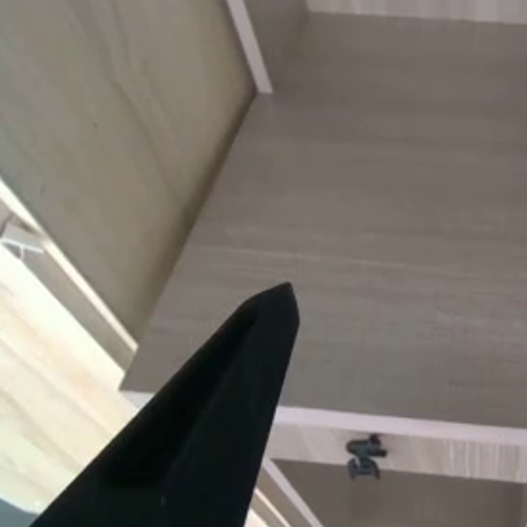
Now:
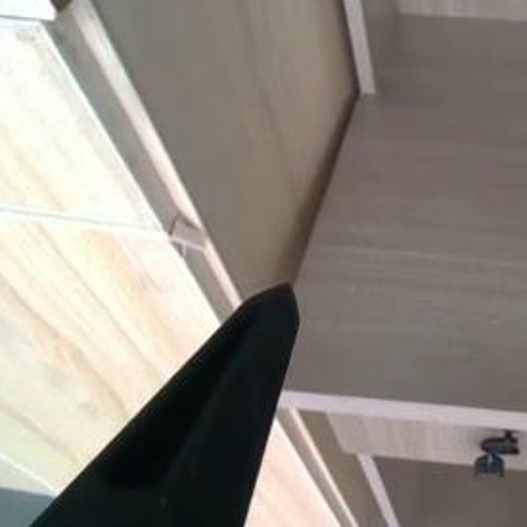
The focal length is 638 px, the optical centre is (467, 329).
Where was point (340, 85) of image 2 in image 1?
[233, 83]
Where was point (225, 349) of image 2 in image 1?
on the gripper
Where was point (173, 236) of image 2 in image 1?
[4, 238]
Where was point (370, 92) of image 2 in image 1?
[267, 91]
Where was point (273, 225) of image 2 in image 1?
[142, 226]
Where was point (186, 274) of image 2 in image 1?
[30, 276]
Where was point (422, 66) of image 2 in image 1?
[324, 65]
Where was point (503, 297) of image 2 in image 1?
[371, 299]
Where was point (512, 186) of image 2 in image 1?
[397, 187]
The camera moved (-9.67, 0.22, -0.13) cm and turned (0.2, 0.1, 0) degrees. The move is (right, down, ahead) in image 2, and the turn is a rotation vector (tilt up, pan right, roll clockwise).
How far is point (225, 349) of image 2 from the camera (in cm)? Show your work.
Same point in image 1: it moves with the camera, so can't triangulate
Estimated depth ~ 10.3 cm
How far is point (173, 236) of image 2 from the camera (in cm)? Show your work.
Same point in image 1: (4, 238)
Lens distortion: small
Without the rotation = (4, 238) rotated by (-0.2, -0.1, 0) degrees = (3, 240)
Parallax in x = 3 - 173 = -170 px
Pixels from centre = 3 - 467 = -464 px
Depth = (focal length * move right - pixels from centre * move ahead) / parallax = (638 * (-9.67) - (-464) * (-0.13)) / (-170) = (-6169.46 - 60.32) / (-170) = -6229.78 / (-170) = 36.6 cm
